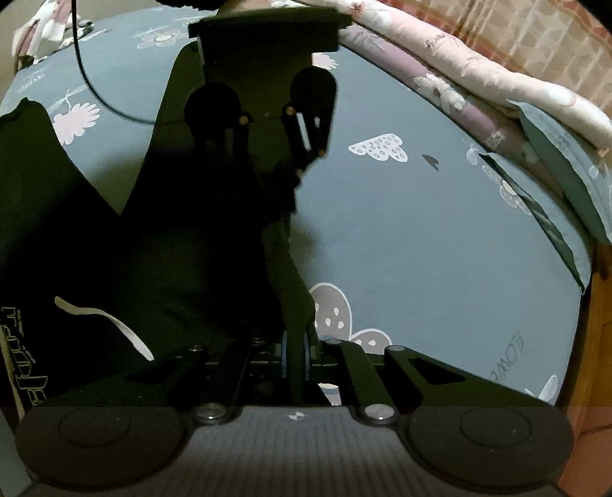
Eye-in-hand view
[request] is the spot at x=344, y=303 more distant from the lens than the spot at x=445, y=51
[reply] No
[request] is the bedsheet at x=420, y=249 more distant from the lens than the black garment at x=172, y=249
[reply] Yes
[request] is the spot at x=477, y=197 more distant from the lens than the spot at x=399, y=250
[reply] Yes
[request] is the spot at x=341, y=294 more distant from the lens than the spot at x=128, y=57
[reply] No
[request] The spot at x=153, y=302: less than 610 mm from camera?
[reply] Yes
